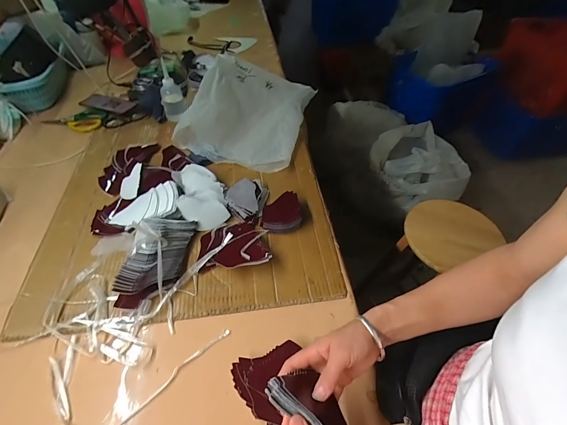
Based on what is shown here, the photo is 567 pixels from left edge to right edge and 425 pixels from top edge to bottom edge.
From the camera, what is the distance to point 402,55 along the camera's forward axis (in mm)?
2403

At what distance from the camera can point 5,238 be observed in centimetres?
64.2

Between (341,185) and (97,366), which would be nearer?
(97,366)

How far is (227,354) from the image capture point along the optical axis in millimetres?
497

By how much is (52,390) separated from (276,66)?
134.5cm

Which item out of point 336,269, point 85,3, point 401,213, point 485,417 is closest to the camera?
point 485,417

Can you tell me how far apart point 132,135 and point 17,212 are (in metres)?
0.334

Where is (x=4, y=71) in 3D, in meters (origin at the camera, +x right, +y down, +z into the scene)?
(-0.824, -0.418, 0.891)

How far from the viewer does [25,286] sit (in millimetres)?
556

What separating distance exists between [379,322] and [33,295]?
23.63 inches

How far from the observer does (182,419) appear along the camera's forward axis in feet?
1.449

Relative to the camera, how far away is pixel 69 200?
2.352ft

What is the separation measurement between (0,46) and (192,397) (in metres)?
1.192

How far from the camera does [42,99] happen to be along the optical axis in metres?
0.912

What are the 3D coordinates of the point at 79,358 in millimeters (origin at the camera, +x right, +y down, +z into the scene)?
(-326, 234, 483)

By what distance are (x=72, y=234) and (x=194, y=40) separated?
1.150 m

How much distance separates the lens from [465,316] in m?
0.393

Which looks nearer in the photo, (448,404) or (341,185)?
(448,404)

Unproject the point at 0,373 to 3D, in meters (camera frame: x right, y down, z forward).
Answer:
(-0.452, 0.258, 0.482)

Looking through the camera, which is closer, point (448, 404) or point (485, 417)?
point (485, 417)

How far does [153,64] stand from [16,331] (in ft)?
2.938

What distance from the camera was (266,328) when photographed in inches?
20.65

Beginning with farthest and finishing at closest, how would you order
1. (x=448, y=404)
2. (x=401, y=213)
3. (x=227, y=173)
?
(x=401, y=213), (x=227, y=173), (x=448, y=404)
